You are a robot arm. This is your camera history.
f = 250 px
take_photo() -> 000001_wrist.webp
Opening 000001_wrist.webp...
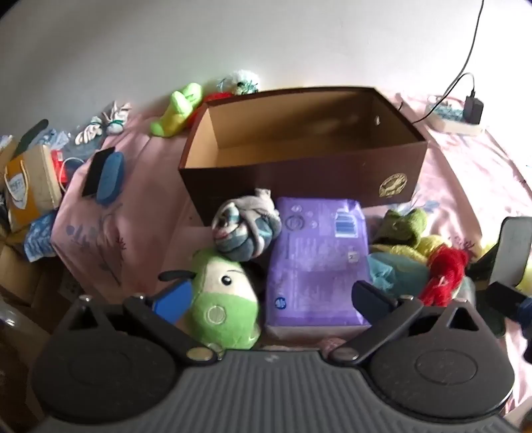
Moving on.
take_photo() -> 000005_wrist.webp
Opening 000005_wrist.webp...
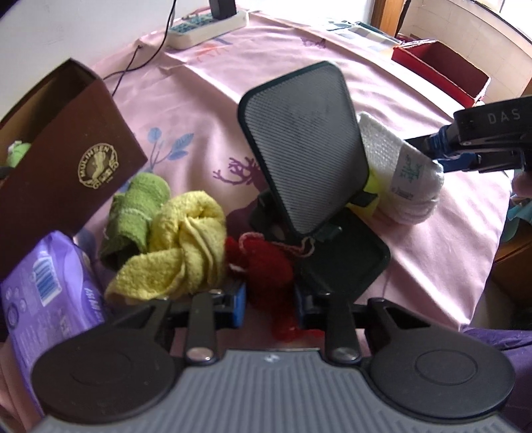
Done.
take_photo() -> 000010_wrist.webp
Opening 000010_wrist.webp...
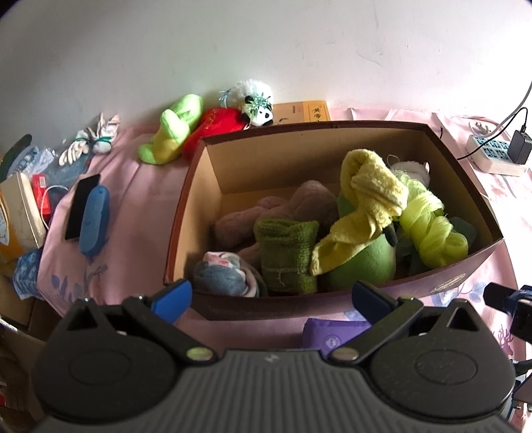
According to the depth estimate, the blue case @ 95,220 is 37.3 centimetres from the camera.
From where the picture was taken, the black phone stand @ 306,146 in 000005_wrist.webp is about 11.8 centimetres away.
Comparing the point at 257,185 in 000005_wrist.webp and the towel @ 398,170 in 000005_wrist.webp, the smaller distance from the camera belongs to the towel @ 398,170 in 000005_wrist.webp.
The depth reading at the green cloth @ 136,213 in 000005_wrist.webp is 15.4 centimetres.
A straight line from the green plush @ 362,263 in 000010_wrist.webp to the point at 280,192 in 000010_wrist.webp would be 19.5 centimetres long.
